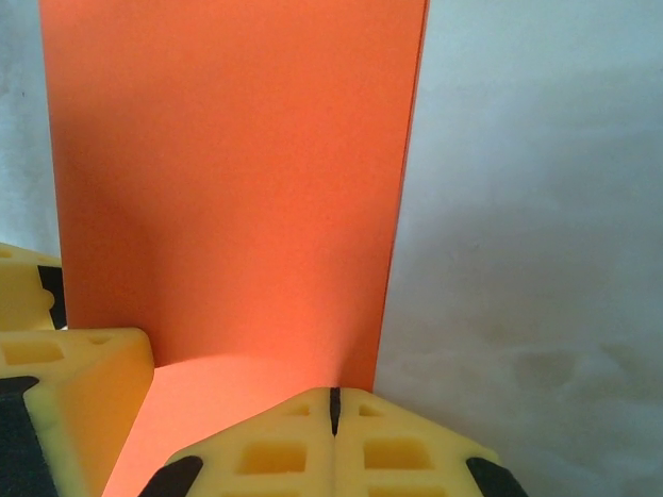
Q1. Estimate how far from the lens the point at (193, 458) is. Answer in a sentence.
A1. It's 64 millimeters away.

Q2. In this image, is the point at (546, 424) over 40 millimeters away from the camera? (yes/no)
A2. yes

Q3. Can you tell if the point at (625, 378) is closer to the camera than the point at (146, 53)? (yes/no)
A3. yes

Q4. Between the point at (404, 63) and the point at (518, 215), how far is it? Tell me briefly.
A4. approx 33 millimeters

